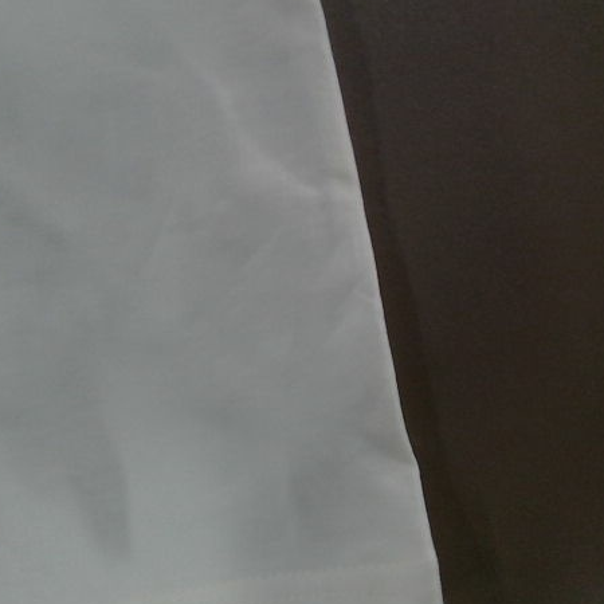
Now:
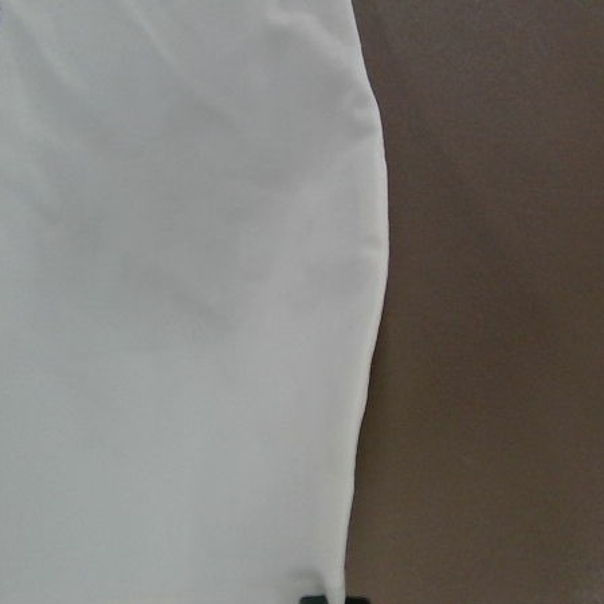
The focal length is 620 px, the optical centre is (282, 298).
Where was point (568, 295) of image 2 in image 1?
[559, 237]
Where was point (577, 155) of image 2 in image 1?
[575, 45]
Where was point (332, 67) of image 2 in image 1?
out of view
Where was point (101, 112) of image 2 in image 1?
out of view
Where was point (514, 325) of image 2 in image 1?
[487, 277]
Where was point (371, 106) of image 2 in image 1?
out of view
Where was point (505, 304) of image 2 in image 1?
[475, 247]
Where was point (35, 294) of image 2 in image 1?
out of view
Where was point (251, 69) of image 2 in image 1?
out of view
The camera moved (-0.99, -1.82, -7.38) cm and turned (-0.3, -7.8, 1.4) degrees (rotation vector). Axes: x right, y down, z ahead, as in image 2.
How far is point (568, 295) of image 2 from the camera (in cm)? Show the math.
Same point in image 1: (559, 237)
Lens distortion: small
Without the rotation = (559, 237) rotated by (0.3, 7.8, -1.4) degrees = (666, 221)
Shift in x = 666 - 568 = 98 px
Pixels from centre = 666 - 282 = 384 px
Depth = (focal length × move right - pixels from centre × move ahead) / shift = (620 × (-0.99) - 384 × (-7.38)) / 98 = (-613.8 - (-2833.92)) / 98 = 2220.12 / 98 = 22.7 cm
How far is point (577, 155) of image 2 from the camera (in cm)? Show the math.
Same point in image 1: (575, 45)
Lens distortion: small
Without the rotation = (575, 45) rotated by (0.3, 7.8, -1.4) degrees = (680, 12)
Shift in y = 12 - 155 = -143 px
Pixels from centre = 12 - 298 = -286 px
Depth = (focal length × move down - pixels from centre × move ahead) / shift = (620 × (-1.82) - (-286) × (-7.38)) / (-143) = (-1128.4 - 2110.68) / (-143) = -3239.08 / (-143) = 22.7 cm
